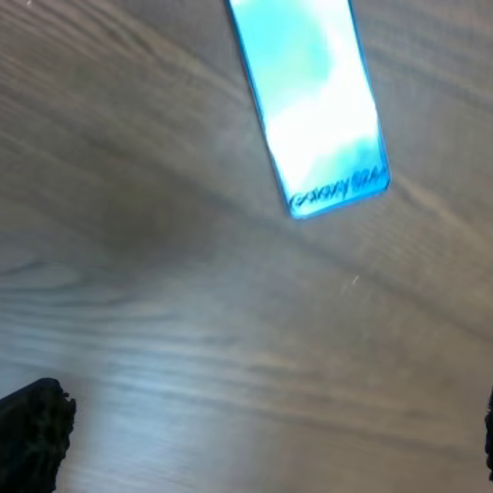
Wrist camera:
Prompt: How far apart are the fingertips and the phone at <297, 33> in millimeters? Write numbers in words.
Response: Two hundred forty-nine millimetres.

